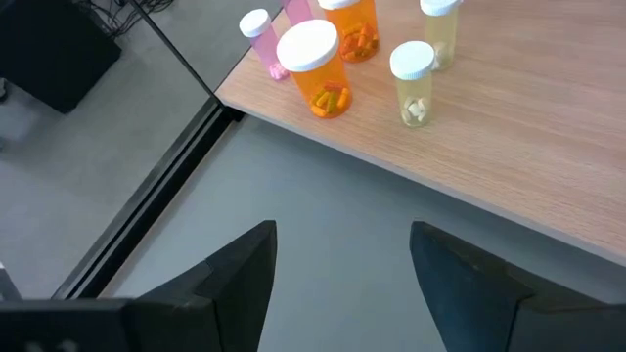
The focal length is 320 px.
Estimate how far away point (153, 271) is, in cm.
31.2
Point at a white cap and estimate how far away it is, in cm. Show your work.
Location: (307, 48)
Edge pixels: (279, 60), (337, 31)
Span in pixels = √((337 − 279)² + (60 − 31)²) = 65 px
Real span ≈ 4.4 cm
Depth = focal length × real span ÷ span in pixels = 320 × 4.4 ÷ 65 = 21.7 cm
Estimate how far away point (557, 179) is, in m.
0.19
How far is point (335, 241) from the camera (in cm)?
26.7
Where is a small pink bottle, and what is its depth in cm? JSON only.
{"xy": [255, 24], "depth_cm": 25.8}
